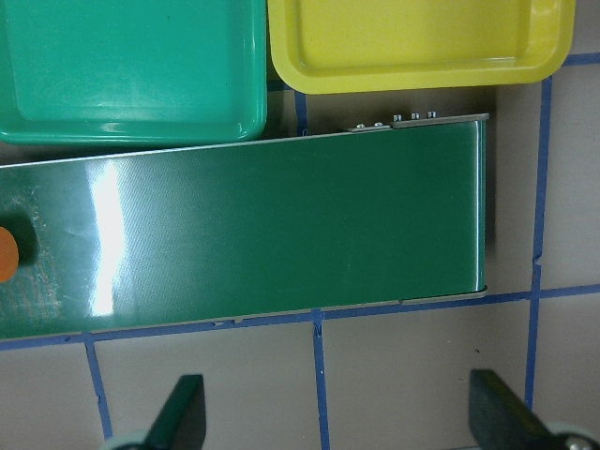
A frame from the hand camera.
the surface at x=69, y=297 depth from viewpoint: 0.375 metres
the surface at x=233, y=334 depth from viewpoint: 0.466 metres
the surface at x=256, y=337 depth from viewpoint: 0.468 metres
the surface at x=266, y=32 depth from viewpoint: 0.381 metres
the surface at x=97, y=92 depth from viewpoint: 0.396 metres
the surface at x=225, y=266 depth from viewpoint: 0.373 metres
